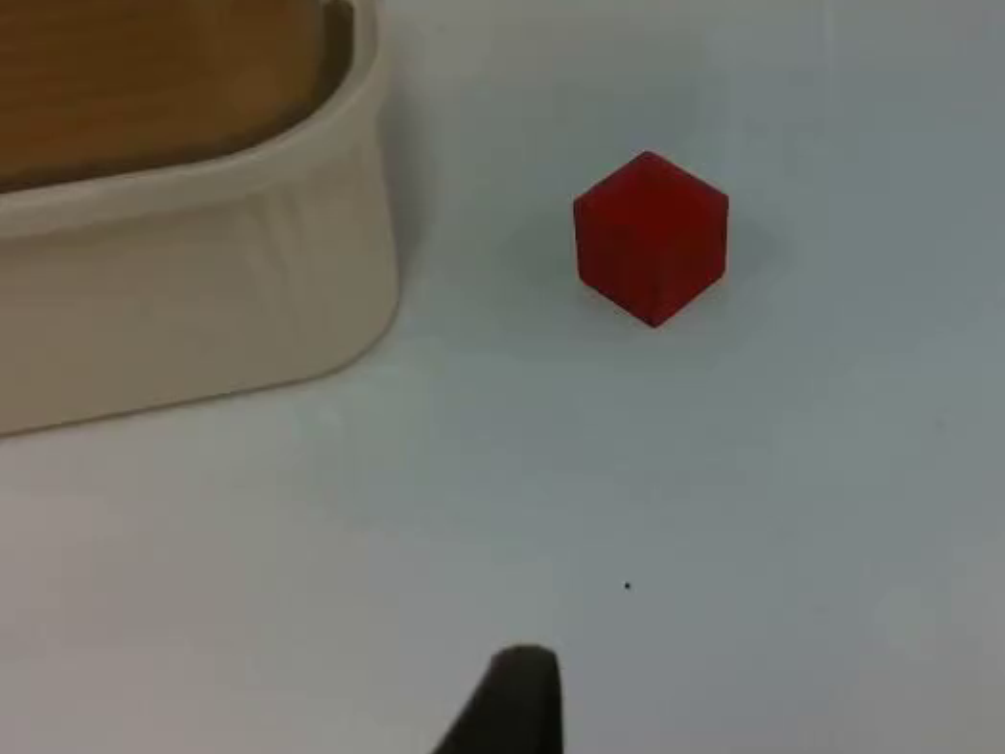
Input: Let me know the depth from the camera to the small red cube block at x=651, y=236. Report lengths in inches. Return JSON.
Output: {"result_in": 19.5}
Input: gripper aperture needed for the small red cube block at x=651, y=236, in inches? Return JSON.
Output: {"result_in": 2.9}
